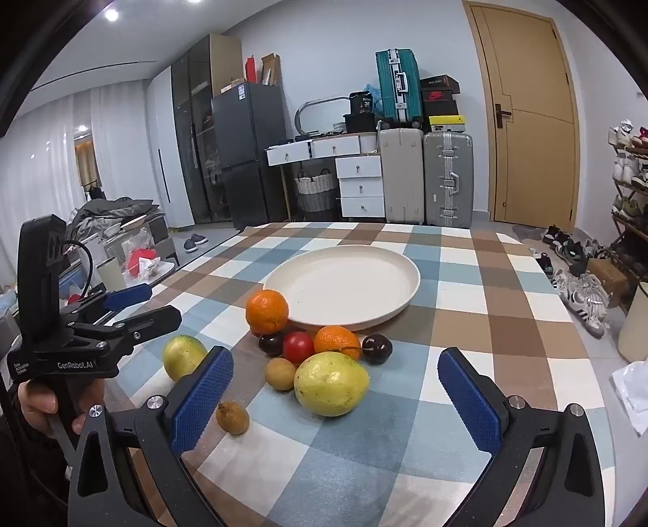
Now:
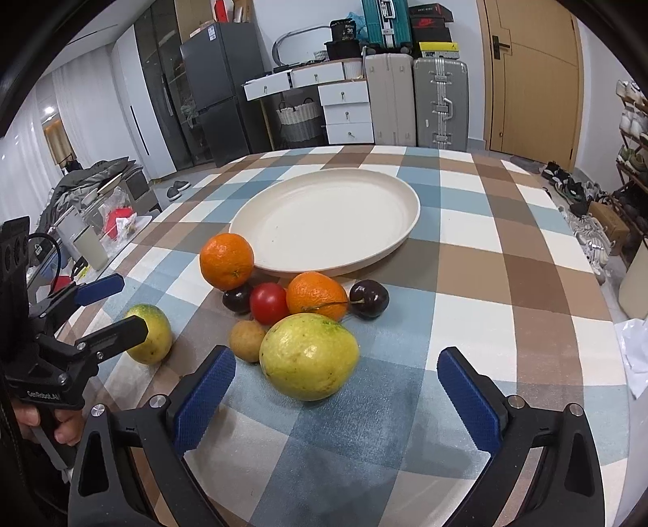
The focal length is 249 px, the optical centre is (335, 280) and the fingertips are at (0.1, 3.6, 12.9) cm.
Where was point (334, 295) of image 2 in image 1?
[352, 342]
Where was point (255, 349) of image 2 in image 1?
[288, 378]
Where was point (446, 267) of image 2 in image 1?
[440, 327]
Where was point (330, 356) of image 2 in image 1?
[350, 379]
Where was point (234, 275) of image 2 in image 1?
[274, 323]
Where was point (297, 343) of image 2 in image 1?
[326, 369]
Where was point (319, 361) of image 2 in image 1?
[342, 381]
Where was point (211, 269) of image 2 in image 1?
[256, 315]
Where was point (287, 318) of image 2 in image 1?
[317, 354]
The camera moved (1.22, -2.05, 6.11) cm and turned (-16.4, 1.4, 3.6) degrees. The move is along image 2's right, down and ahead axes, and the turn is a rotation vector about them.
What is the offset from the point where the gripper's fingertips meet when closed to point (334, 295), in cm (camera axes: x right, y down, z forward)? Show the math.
Same point in image 1: (352, 342)
Lens distortion: small
Without the rotation = (352, 342) rotated by (16.4, -1.4, -3.6) degrees = (347, 269)
Shift in y = 269 − 295 = -26 px
Pixels from centre = 269 − 280 = -11 px
Depth = (focal length × move down − pixels from centre × move ahead) / shift = (249 × (-2.05) − (-11) × 6.11) / (-26) = (-510.45 − (-67.21)) / (-26) = -443.24 / (-26) = 17.0 cm
Right of the camera = (x − centre x) × depth / focal length = (334 − 335) × 17.0 / 249 = -0.1 cm
Down from the camera = (y − centre y) × depth / focal length = (295 − 280) × 17.0 / 249 = 1.0 cm
Offset = (right, down, depth) − fingertips = (-0.1, 1.0, 17.0) − (0.1, 3.6, 12.9) = (-0.2, -2.6, 4.1) cm
Between the fingers? no
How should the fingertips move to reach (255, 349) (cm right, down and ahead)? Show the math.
Same point in image 1: (288, 378)
Lens distortion: too large to triangulate
Depth by eye ≈ 17.2 cm
Right of the camera ≈ -5.9 cm
Down from the camera ≈ 5.1 cm
Offset = (right, down, depth) − fingertips = (-5.9, 5.1, 17.2) − (0.1, 3.6, 12.9) = (-6.0, 1.5, 4.3) cm
Between the fingers? no
